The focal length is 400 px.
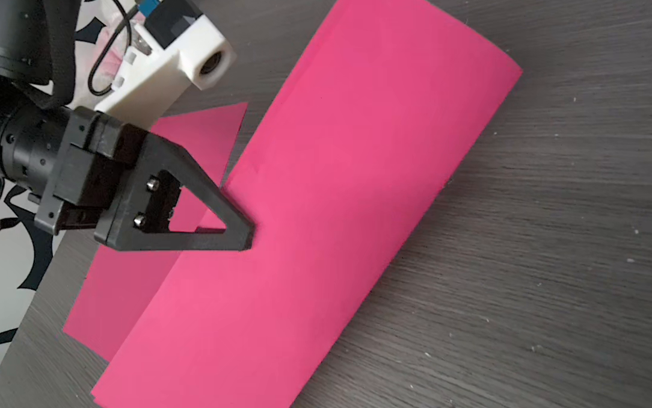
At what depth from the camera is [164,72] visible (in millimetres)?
222

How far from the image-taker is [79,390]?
1.370 ft

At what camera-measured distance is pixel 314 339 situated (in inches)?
9.26

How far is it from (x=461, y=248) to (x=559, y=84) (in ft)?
0.37

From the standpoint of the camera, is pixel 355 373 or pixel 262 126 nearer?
pixel 262 126

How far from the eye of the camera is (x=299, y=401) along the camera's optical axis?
0.912 feet

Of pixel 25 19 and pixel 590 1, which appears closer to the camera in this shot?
pixel 25 19

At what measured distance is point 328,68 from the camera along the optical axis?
8.98 inches

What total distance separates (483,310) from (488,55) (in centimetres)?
13.1

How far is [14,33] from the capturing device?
20.1 cm

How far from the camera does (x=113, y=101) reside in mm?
215

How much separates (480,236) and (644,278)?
0.07 meters

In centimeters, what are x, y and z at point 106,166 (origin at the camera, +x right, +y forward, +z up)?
(-11.6, 19.9, 1.8)

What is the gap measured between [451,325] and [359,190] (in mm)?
92

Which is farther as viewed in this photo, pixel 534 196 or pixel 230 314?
pixel 534 196

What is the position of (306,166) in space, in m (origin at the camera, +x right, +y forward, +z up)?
(-0.013, 0.230, 0.020)

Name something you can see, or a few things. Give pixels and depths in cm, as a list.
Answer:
- paper (311,224): 23.2 cm

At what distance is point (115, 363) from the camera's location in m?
0.23
